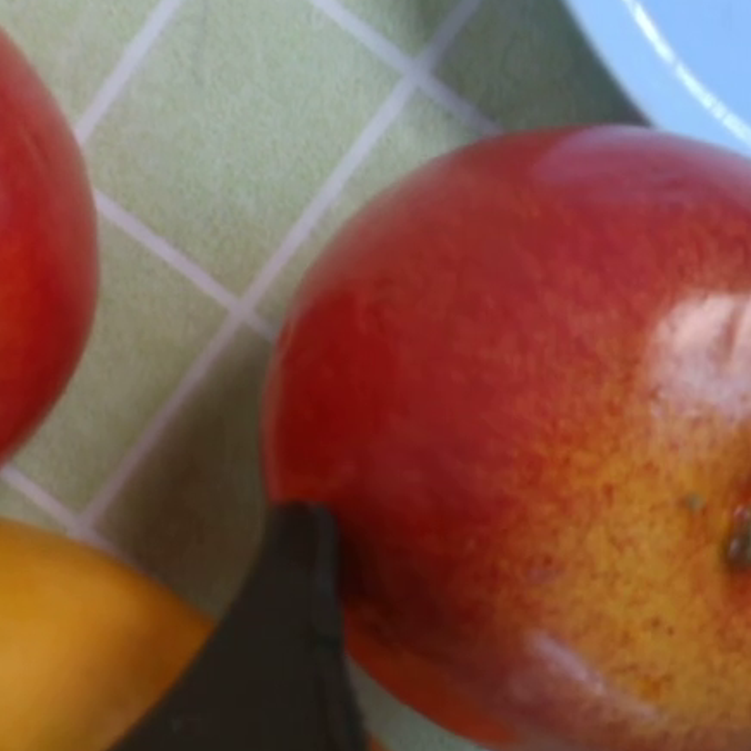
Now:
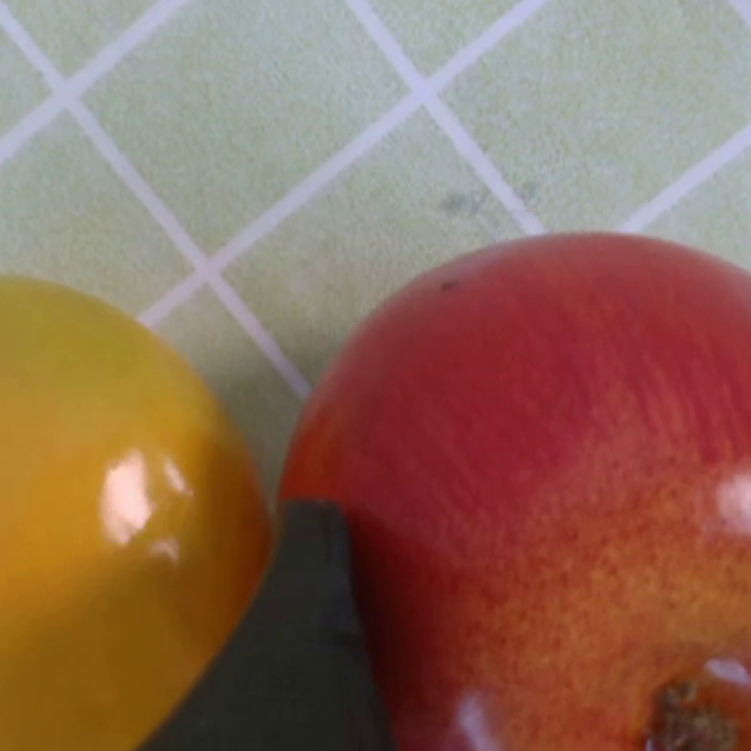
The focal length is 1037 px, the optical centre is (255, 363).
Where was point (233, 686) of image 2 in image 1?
on the gripper
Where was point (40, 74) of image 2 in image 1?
out of view
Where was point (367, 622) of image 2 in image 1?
on the gripper
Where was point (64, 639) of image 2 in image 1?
out of view
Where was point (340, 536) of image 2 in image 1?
on the gripper
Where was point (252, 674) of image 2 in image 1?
on the gripper
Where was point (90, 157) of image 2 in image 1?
out of view
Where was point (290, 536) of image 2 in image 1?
on the gripper
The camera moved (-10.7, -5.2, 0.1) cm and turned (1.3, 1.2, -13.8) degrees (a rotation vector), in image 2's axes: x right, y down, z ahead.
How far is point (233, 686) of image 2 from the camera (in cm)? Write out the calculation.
Same point in image 1: it moves with the camera, so can't triangulate
Estimated depth ≈ 7.5 cm
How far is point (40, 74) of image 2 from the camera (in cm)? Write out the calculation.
Same point in image 1: out of view, so can't triangulate
Estimated depth ≈ 18.4 cm
